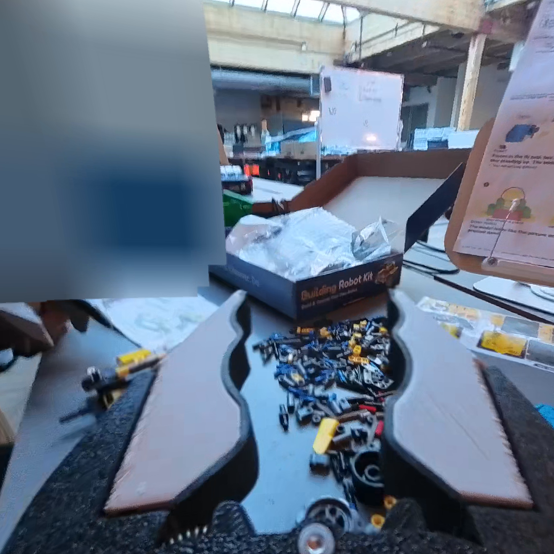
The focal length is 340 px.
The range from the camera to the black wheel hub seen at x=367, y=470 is 0.208 m.
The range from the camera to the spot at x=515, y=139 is 0.464 m.
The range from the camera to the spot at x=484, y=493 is 0.053 m.
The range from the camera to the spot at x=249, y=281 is 0.520 m.
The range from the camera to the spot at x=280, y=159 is 4.056 m.
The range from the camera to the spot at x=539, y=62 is 0.490 m.
